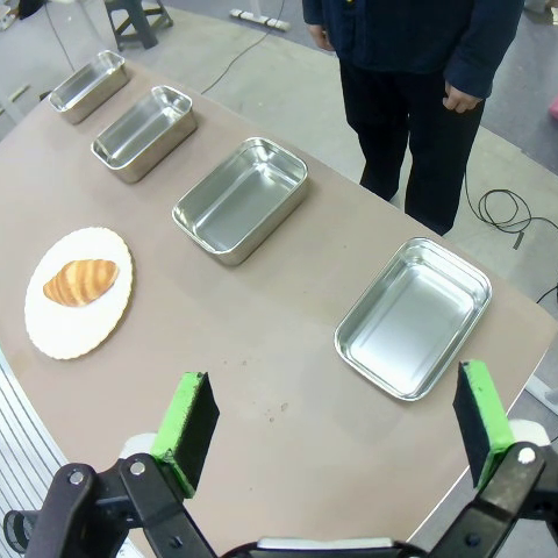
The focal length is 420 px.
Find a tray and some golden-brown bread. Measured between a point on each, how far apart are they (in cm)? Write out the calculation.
Tray: pixel (400, 336), depth: about 52.2 cm
Golden-brown bread: pixel (83, 281), depth: about 56.3 cm
Gap in the image plane: about 46.4 cm
Depth gap = 56.3 - 52.2 = 4.1 cm
Straight-line distance = sqrt(gap in the image plane^2 + depth gap^2) = sqrt(46.4^2 + 4.1^2) = 46.6 cm
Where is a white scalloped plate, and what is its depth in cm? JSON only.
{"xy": [64, 331], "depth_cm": 56.1}
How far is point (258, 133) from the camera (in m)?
0.677
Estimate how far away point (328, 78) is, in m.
2.019
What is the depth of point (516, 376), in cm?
48.7
